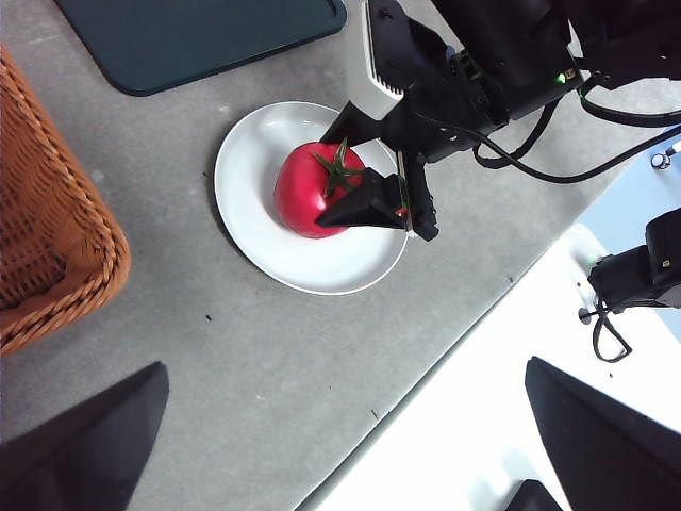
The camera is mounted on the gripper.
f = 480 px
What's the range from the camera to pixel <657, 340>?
59.3 cm
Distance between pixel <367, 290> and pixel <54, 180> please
25.8 cm
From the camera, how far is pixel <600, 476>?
9.1 cm
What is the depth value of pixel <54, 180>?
30.8 cm
